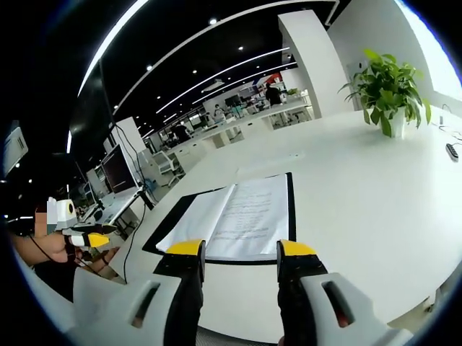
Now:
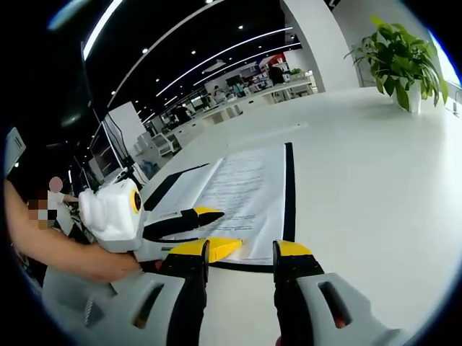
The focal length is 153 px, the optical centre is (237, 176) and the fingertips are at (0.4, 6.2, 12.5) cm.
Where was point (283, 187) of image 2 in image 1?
[286, 208]
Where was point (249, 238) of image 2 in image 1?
[265, 242]
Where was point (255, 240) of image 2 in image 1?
[270, 243]
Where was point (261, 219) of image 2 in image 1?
[273, 229]
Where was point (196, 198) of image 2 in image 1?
[218, 217]
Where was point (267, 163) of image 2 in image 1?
[273, 190]
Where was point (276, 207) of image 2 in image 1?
[283, 222]
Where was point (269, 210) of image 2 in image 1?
[278, 224]
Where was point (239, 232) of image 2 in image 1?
[257, 239]
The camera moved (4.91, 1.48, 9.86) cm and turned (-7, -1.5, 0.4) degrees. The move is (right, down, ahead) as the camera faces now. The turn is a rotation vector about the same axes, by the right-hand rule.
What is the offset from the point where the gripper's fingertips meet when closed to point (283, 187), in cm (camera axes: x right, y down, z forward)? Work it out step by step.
Match in image 1: (286, 208)
Lens distortion: small
Corrected for the turn = (286, 208) rotated by (7, 1.5, -0.4) degrees = (290, 189)
Shift in x = 290 - 283 = 7 px, too small to triangulate
Depth ≈ 24.2 cm
Right of the camera ≈ 7.6 cm
Down from the camera ≈ 1.8 cm
Offset = (right, down, depth) - fingertips = (7.6, 1.8, 24.2) - (0.4, 6.2, 12.5) = (7.2, -4.4, 11.7) cm
Is that point where the fingertips would close? no
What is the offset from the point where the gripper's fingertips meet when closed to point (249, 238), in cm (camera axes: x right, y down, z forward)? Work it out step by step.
Match in image 1: (265, 242)
Lens distortion: too large to triangulate
Depth ≈ 18.3 cm
Right of the camera ≈ 1.6 cm
Down from the camera ≈ 7.9 cm
Offset = (right, down, depth) - fingertips = (1.6, 7.9, 18.3) - (0.4, 6.2, 12.5) = (1.2, 1.7, 5.8) cm
Is that point where the fingertips would close? no
